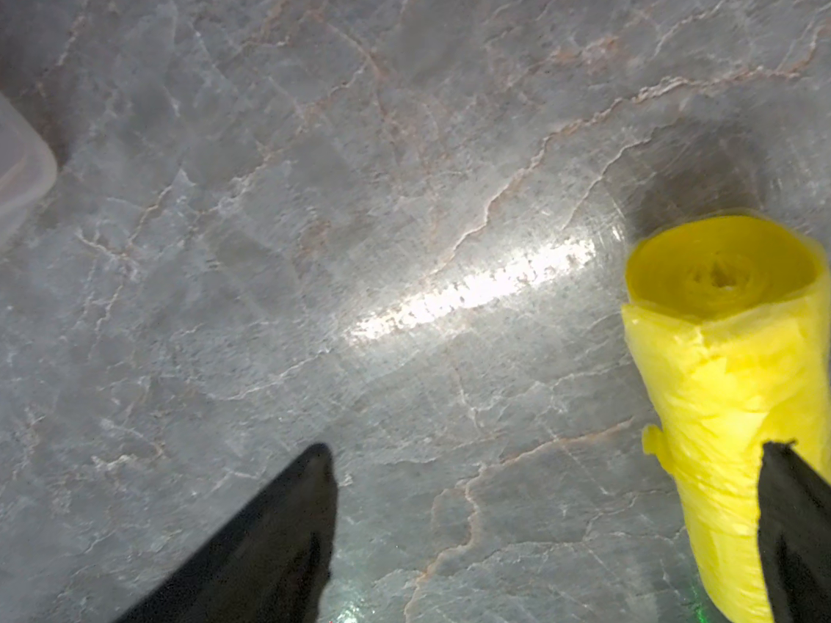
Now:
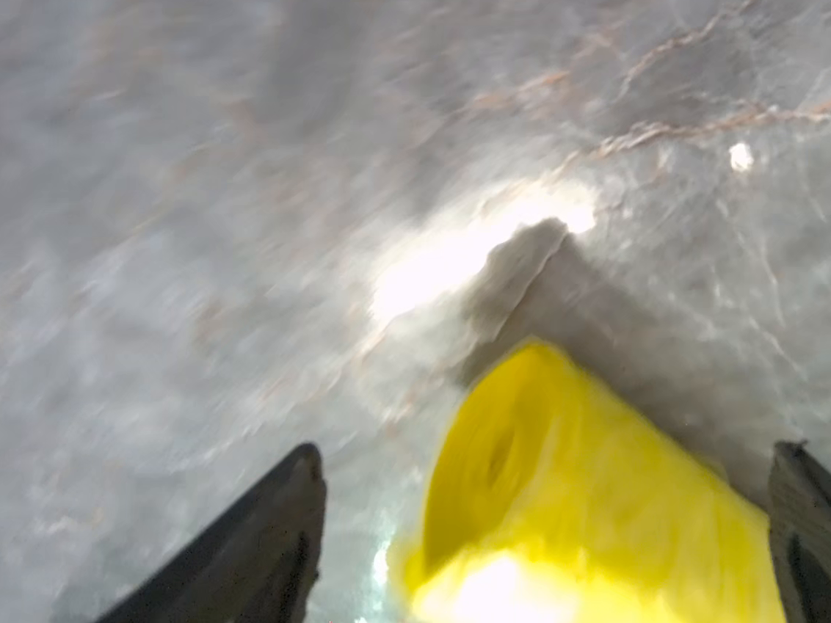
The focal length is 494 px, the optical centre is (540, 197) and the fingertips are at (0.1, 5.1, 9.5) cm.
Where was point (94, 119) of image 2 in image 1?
[258, 63]
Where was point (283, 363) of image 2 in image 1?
[367, 280]
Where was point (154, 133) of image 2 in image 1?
[305, 76]
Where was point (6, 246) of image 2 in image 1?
[156, 171]
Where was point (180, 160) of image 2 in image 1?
[320, 98]
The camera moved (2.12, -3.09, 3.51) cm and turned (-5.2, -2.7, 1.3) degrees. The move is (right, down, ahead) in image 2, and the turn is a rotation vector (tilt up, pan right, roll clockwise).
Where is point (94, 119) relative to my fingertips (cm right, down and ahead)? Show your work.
In image 1: (258, 63)
Lens distortion: small
Corrected for the turn = (258, 63) rotated by (5.2, 2.7, -1.3) degrees = (277, 24)
Parallax in x = 277 - 94 = 183 px
Pixels from centre = 277 - 540 = -263 px
Depth = (focal length × move right - pixels from centre × move ahead) / parallax = (494 × 2.12 - (-263) × 3.51) / 183 = (1047.28 - (-923.13)) / 183 = 1970.41 / 183 = 10.8 cm
Right of the camera = (x - centre x) × depth / focal length = (94 - 540) × 10.8 / 494 = -9.8 cm
Down from the camera = (y - centre y) × depth / focal length = (119 - 197) × 10.8 / 494 = -1.7 cm
Offset = (right, down, depth) - fingertips = (-9.8, -1.7, 10.8) - (0.1, 5.1, 9.5) = (-9.9, -6.8, 1.3) cm
Between the fingers? no
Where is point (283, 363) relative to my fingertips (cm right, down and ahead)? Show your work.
In image 1: (367, 280)
Lens distortion: small
Corrected for the turn = (367, 280) rotated by (5.2, 2.7, -1.3) degrees = (396, 237)
Parallax in y = 237 - 363 = -126 px
Pixels from centre = 237 - 197 = 40 px
Depth = (focal length × move down - pixels from centre × move ahead) / parallax = (494 × (-3.09) - 40 × 3.51) / (-126) = (-1526.46 - 140.4) / (-126) = -1666.86 / (-126) = 13.2 cm
Right of the camera ≈ -6.8 cm
Down from the camera ≈ 4.2 cm
Offset = (right, down, depth) - fingertips = (-6.8, 4.2, 13.2) - (0.1, 5.1, 9.5) = (-6.9, -0.9, 3.7) cm
Between the fingers? no
